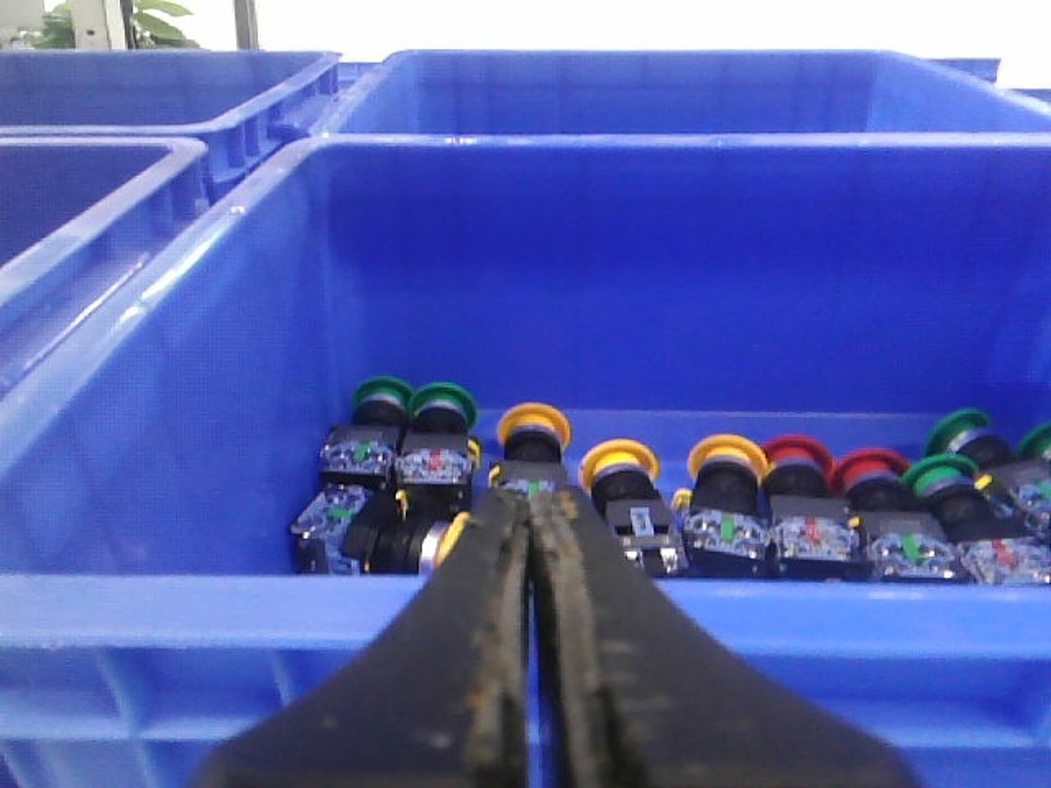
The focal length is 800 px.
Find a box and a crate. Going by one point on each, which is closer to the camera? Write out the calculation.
Box: at (468, 94), depth ~ 69.8 cm
Crate: at (677, 288), depth ~ 43.3 cm
Compare the depths: 43.3 < 69.8
Closer to the camera: crate
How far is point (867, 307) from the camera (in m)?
0.440
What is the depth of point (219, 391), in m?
0.282
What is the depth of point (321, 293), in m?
0.402
